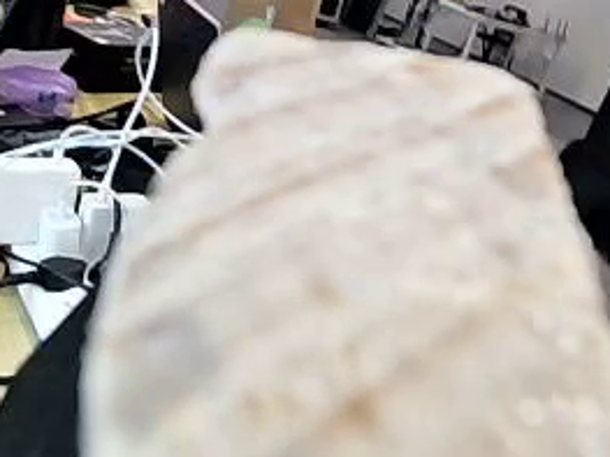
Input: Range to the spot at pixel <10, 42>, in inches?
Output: 43 inches
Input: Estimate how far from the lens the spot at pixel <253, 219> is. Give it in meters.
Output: 0.07 meters
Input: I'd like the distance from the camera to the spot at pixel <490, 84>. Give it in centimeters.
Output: 9 centimeters
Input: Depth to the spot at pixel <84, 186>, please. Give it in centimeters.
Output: 67 centimeters
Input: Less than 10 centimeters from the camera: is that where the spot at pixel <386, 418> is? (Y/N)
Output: Y
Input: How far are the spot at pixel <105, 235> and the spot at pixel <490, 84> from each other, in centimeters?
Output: 61 centimeters
